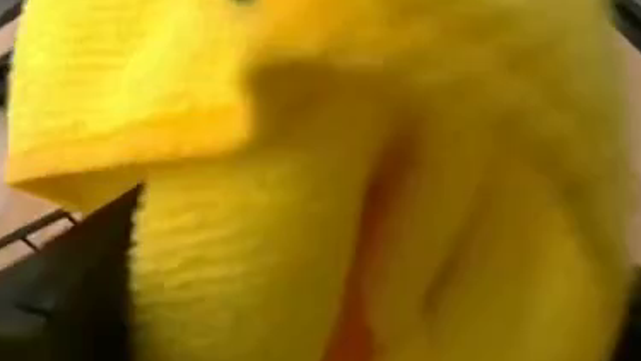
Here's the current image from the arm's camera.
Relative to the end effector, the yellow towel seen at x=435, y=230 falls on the right.
